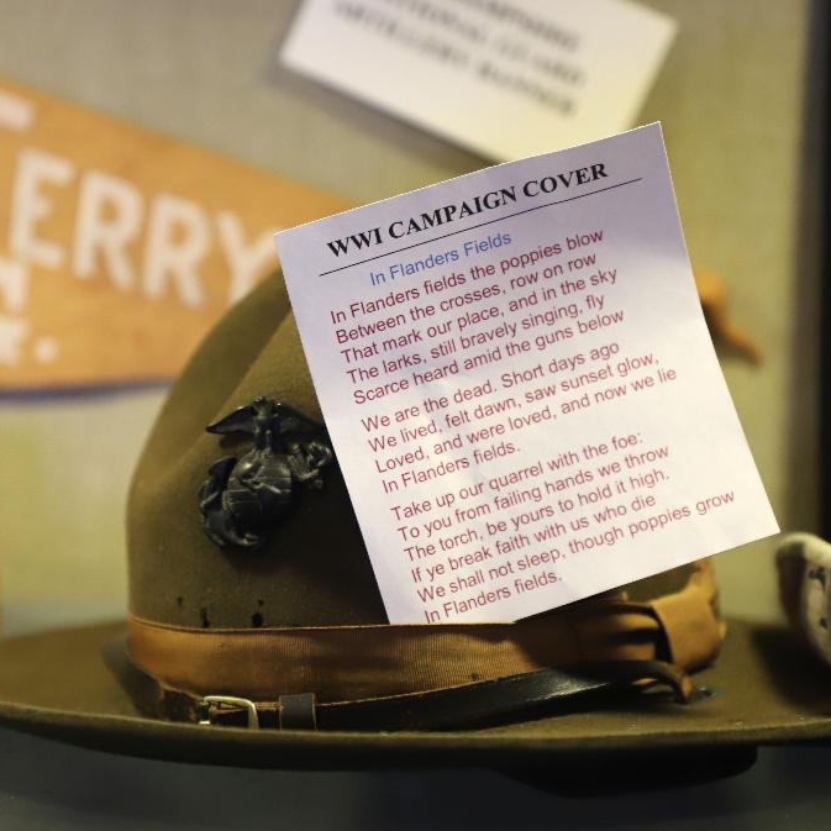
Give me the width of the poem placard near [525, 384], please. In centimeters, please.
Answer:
Just about 13.0 centimetres.
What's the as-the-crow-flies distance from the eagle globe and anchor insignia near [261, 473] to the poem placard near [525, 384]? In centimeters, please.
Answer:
It comes to 8.4 centimetres.
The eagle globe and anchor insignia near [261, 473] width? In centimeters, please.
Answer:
Maybe 4.8 centimetres.
